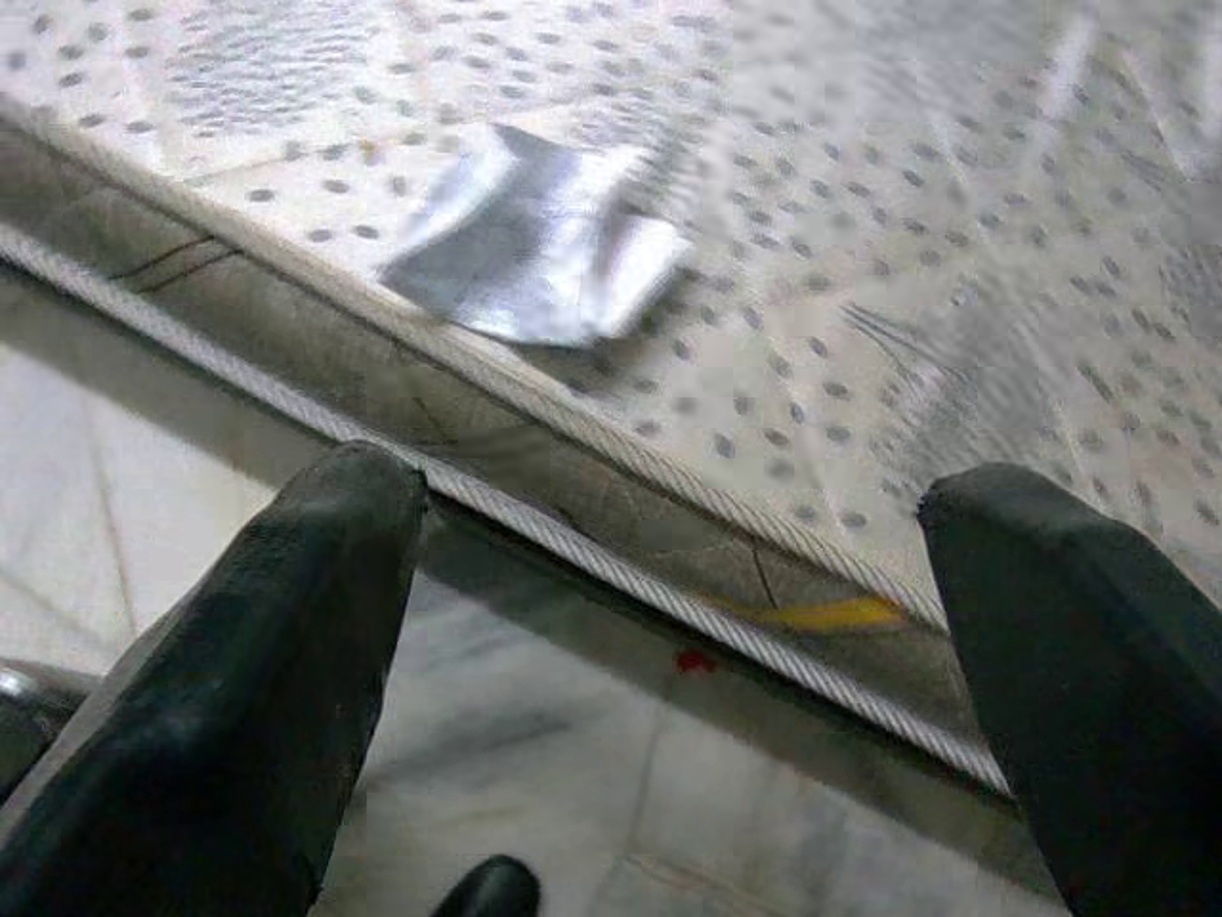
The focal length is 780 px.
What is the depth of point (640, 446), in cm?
29.2
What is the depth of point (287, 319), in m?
0.32
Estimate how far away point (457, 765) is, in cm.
66.2
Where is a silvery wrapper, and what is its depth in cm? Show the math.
Location: (529, 234)
Endpoints: (443, 178), (653, 296)
Size in pixels = sqrt((653 - 443)^2 + (296 - 178)^2) = 241 px
True size ≈ 9.7 cm
Distance = focal length * true size / size in pixels = 780 * 9.7 / 241 = 31.4 cm
